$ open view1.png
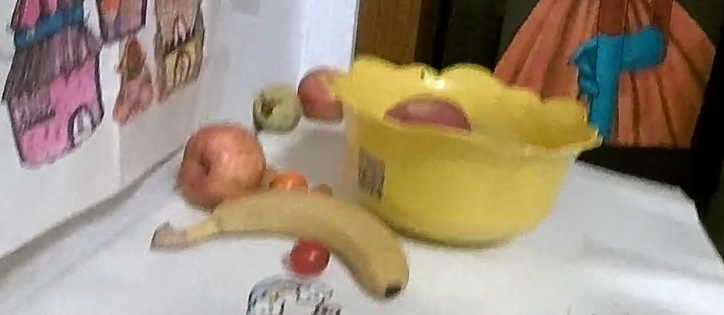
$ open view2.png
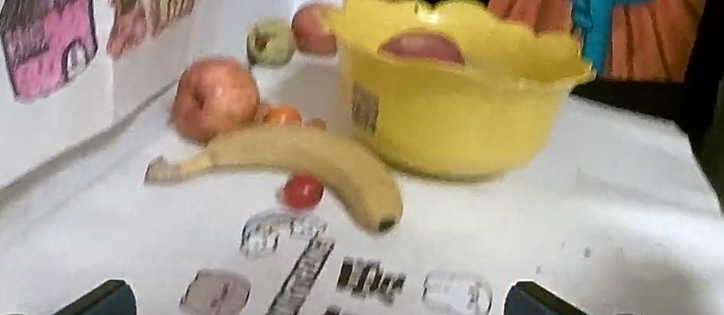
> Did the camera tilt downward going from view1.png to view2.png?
yes
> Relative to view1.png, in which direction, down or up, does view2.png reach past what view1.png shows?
down
